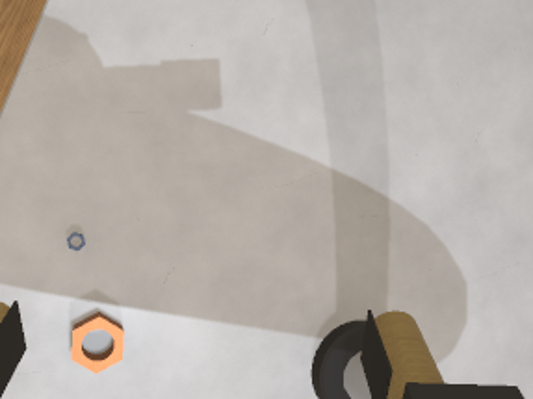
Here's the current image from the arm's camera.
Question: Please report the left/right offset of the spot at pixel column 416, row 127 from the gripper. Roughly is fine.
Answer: 0.17 m to the right

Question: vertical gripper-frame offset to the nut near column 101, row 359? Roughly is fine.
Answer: 0.20 m down

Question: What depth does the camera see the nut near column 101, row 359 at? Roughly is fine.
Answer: about 0.43 m

